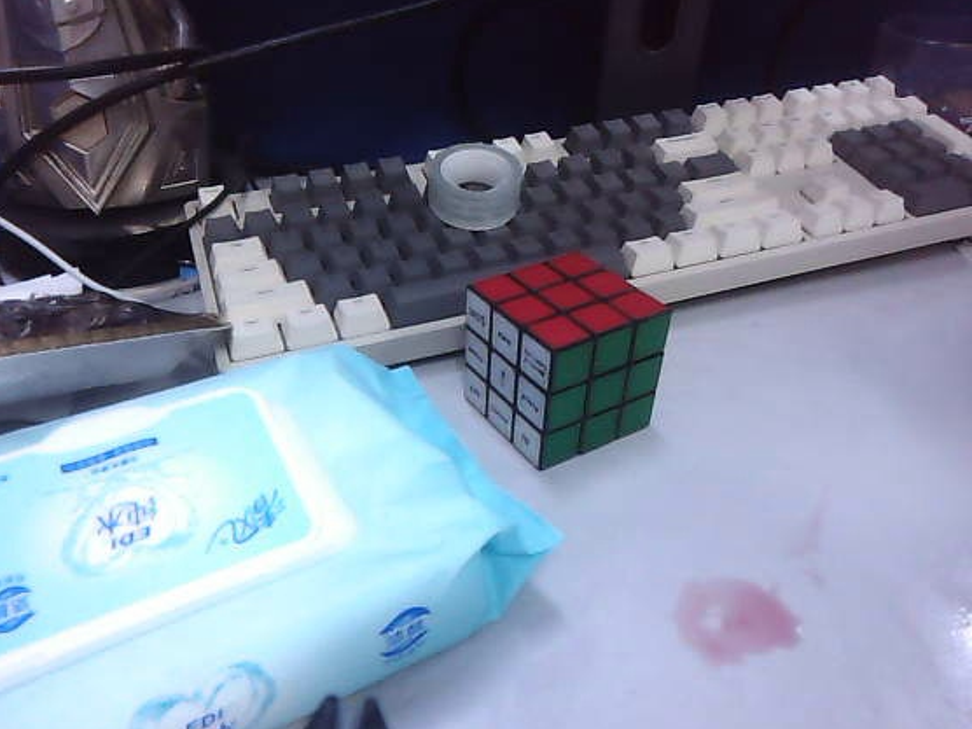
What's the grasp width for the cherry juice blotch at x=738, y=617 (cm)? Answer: around 3.7 cm
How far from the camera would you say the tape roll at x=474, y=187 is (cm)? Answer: around 41.1 cm
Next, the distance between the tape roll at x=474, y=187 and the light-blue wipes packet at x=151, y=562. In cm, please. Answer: around 27.1 cm
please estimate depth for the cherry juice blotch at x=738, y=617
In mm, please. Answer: around 254 mm
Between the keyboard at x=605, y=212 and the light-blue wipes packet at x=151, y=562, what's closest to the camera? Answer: the light-blue wipes packet
